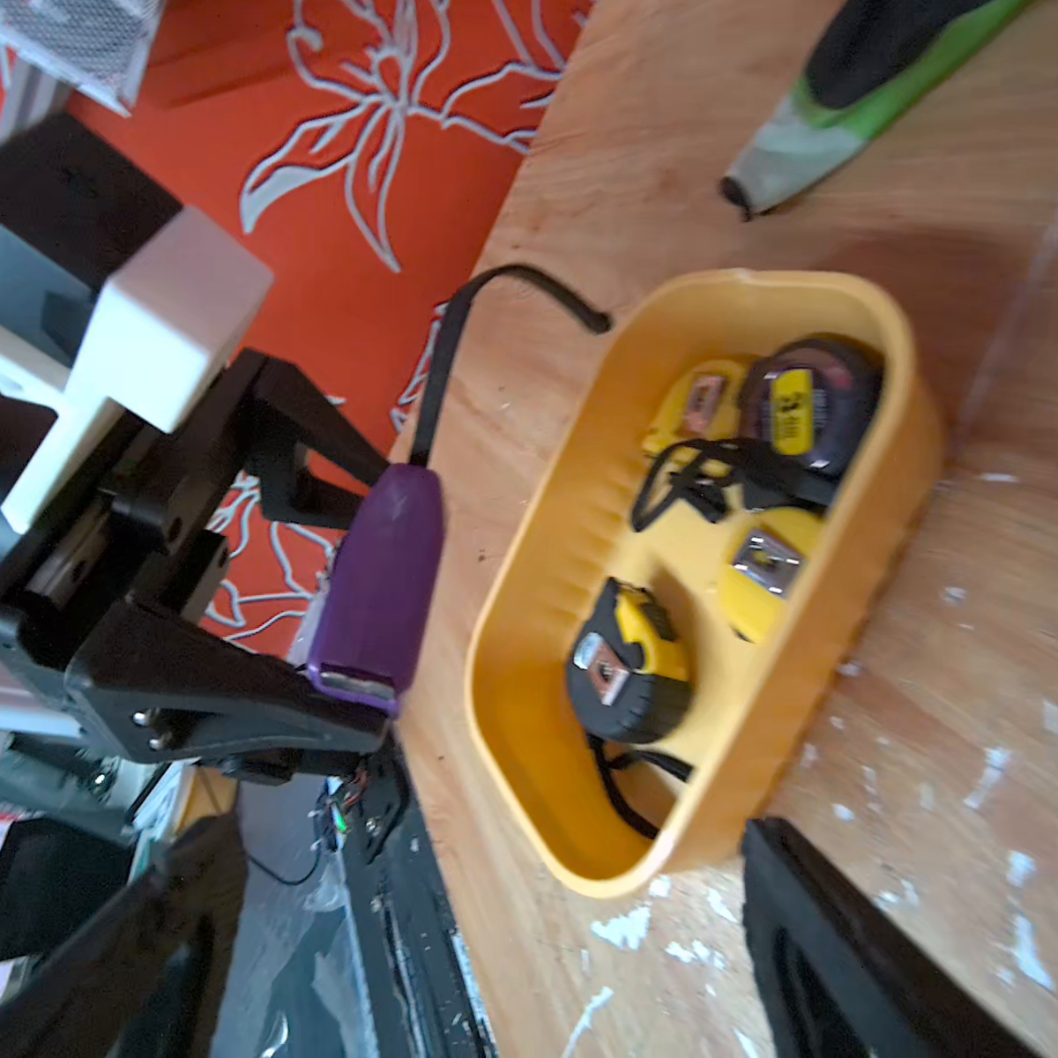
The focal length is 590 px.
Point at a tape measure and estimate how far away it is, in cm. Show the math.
Pixel: (628, 674)
Edges: (574, 646), (690, 687)
Size in pixels = sqrt((690 - 574)**2 + (687 - 646)**2) = 123 px
Real size ~ 6.1 cm
Distance = focal length * real size / size in pixels = 590 * 6.1 / 123 = 29.3 cm
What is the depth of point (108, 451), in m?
0.157
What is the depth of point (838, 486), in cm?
22.9
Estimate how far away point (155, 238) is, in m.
0.112
